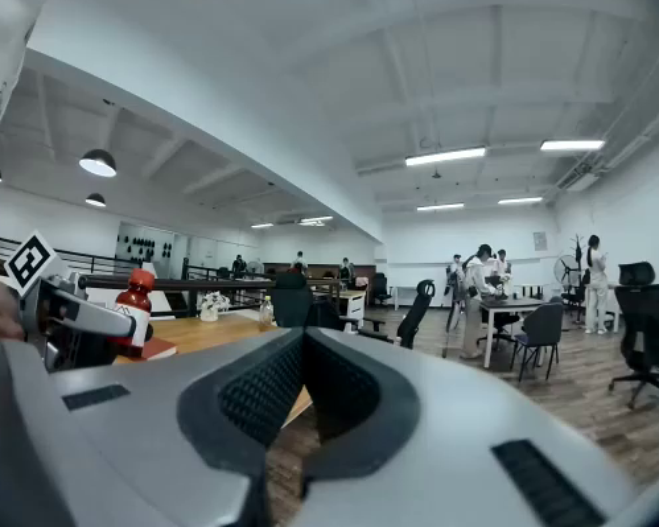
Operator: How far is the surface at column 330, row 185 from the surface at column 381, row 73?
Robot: approx. 6.0 ft
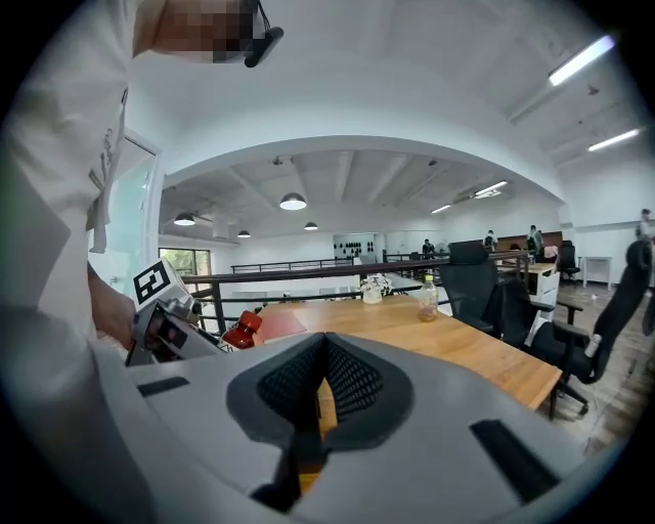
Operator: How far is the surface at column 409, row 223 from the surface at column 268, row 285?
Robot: approx. 20.4 ft
